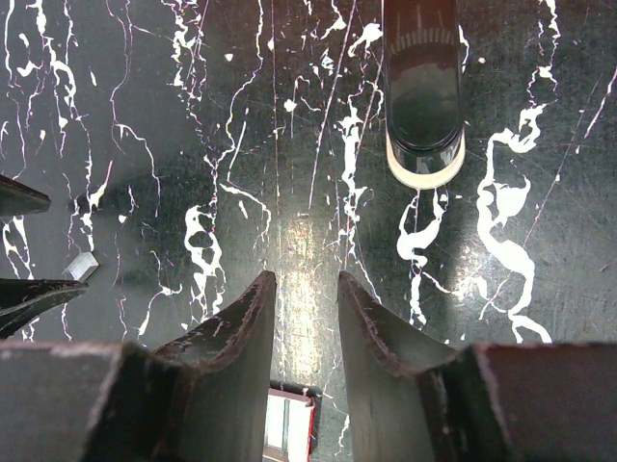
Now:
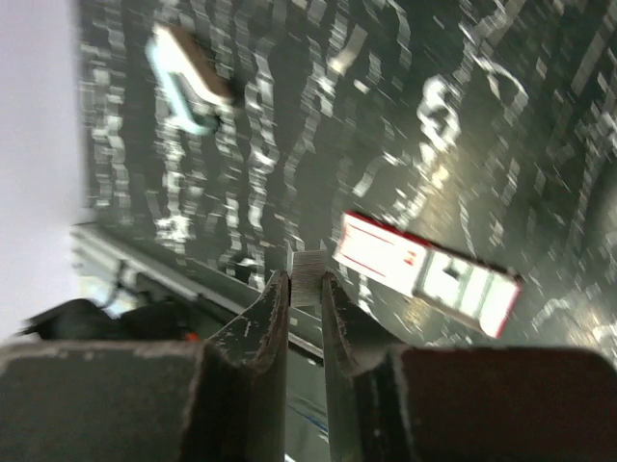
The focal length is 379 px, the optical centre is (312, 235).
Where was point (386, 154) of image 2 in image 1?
[160, 286]
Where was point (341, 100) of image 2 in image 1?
[105, 234]
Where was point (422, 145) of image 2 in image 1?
[193, 273]
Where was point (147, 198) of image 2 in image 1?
out of view
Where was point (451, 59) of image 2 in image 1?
[200, 185]
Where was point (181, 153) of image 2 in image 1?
out of view
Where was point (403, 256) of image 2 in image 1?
hidden
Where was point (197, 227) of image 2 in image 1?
out of view
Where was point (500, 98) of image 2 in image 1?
[252, 220]
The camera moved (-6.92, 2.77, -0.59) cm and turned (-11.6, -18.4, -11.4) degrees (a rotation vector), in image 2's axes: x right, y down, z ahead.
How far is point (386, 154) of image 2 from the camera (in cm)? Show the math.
In image 1: (160, 286)
Lens distortion: small
Without the rotation = (160, 286) rotated by (11.6, 18.4, 11.4) degrees = (290, 191)
Shift in x = 290 - 386 = -96 px
Pixels from centre = 290 - 312 = -22 px
Depth = (focal length × move right - pixels from centre × move ahead) / shift = (379 × (-6.92) - (-22) × (-0.59)) / (-96) = (-2622.68 - 12.98) / (-96) = -2635.66 / (-96) = 27.5 cm
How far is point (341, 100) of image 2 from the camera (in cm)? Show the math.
In image 1: (105, 234)
Lens distortion: small
Without the rotation = (105, 234) rotated by (11.6, 18.4, 11.4) degrees = (251, 134)
Shift in x = 251 - 341 = -90 px
Pixels from centre = 251 - 312 = -61 px
Depth = (focal length × move right - pixels from centre × move ahead) / shift = (379 × (-6.92) - (-61) × (-0.59)) / (-90) = (-2622.68 - 35.99) / (-90) = -2658.67 / (-90) = 29.5 cm
